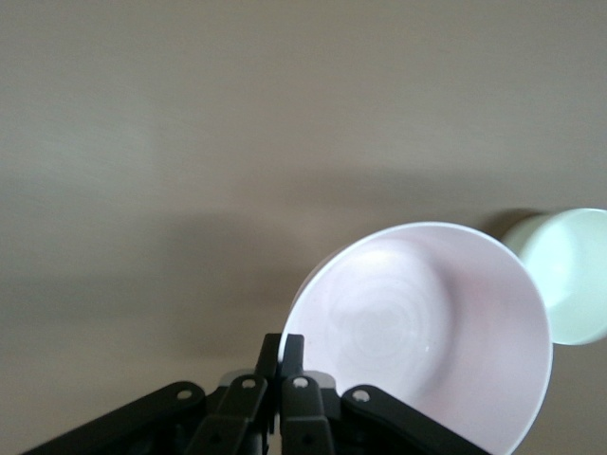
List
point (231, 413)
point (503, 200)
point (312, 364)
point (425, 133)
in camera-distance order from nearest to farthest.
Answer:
point (231, 413)
point (312, 364)
point (425, 133)
point (503, 200)

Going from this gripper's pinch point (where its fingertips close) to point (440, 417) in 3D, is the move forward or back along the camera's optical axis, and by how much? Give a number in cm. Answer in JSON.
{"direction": "forward", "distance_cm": 1.9}

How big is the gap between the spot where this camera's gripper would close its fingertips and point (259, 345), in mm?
156

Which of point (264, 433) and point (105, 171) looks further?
point (105, 171)

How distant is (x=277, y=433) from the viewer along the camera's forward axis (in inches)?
10.96

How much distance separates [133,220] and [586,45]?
412 millimetres

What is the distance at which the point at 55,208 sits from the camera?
0.271 m

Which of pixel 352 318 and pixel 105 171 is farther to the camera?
pixel 105 171

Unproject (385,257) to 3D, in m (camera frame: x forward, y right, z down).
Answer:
(0.184, 0.040, 0.013)

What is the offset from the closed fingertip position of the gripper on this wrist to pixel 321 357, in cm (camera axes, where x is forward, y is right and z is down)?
(2.2, 1.8, 0.2)

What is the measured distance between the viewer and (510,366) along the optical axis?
0.556 ft

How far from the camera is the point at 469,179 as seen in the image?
12.68 inches

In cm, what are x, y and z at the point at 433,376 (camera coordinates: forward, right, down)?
(19.3, 6.7, 7.7)

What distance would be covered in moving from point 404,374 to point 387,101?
0.693 feet

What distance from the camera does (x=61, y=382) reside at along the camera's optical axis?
29.1 cm

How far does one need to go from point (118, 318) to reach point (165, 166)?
0.126 metres

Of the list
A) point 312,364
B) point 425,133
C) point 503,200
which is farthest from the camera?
point 503,200

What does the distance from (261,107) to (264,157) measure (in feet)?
0.126

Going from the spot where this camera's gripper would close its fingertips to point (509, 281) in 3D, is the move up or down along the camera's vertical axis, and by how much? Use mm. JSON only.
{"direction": "up", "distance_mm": 40}

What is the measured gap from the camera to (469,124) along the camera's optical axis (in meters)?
0.315

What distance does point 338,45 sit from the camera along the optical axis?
28.7 centimetres

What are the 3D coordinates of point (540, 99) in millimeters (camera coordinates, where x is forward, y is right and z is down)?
(322, 206, -117)

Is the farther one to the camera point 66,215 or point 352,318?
point 66,215

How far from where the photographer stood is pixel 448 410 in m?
0.182

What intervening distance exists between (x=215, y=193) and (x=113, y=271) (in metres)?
0.100

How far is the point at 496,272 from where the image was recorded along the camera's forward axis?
16.3 cm

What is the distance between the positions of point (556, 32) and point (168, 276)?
38.7 centimetres
